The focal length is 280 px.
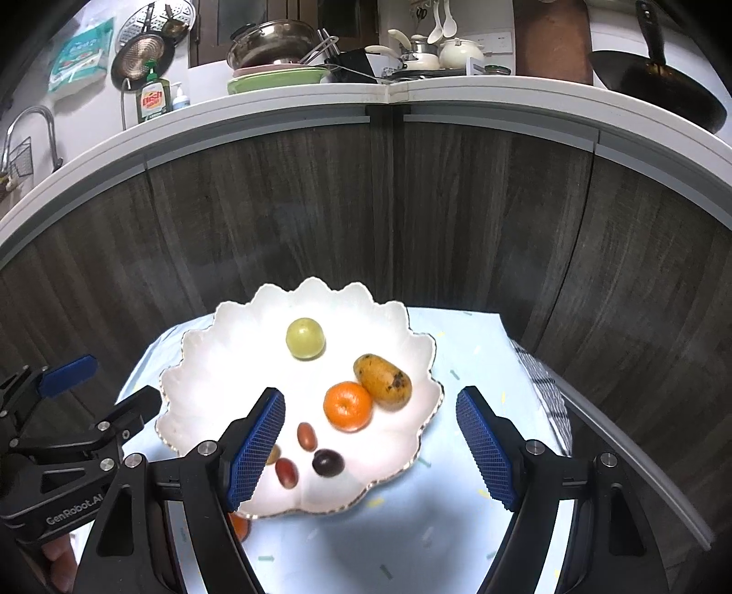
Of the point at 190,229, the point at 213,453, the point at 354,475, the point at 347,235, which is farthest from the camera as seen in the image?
the point at 347,235

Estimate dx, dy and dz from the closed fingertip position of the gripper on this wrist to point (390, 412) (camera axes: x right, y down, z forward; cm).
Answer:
(1.9, 6.0, 13.7)

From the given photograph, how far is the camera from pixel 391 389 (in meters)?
0.238

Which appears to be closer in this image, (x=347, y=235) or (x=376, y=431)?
(x=376, y=431)

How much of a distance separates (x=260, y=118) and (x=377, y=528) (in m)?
0.537

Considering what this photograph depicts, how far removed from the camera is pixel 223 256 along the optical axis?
0.430 metres

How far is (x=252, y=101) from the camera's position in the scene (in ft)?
0.975

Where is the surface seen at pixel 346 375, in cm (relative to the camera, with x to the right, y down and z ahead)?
(-2.7, 6.9, 31.3)

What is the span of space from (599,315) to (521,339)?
0.144m

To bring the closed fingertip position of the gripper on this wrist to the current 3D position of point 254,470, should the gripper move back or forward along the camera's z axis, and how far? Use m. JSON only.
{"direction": "back", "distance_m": 0.052}

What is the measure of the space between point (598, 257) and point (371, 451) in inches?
12.63

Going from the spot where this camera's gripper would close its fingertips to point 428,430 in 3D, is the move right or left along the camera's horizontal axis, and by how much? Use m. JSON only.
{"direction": "right", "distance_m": 0.057}

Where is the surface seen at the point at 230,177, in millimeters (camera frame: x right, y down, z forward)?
(-219, -215, 367)

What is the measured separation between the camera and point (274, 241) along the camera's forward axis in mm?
469

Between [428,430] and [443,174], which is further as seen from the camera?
[443,174]

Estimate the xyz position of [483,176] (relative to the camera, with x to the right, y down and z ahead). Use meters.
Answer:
(0.160, -0.195, 0.341)

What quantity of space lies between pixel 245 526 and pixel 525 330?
0.430m

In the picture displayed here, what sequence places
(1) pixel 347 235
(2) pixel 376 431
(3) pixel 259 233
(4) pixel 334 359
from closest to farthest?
(2) pixel 376 431 → (4) pixel 334 359 → (3) pixel 259 233 → (1) pixel 347 235

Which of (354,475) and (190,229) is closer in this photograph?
(354,475)

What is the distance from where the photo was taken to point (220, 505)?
51mm

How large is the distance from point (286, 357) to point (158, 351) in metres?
0.220

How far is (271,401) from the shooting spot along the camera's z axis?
101 millimetres

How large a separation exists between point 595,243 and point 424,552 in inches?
13.95

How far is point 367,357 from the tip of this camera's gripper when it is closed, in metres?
0.134

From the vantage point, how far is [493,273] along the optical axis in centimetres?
40.0

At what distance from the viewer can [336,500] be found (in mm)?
168

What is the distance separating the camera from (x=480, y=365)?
1.035 ft
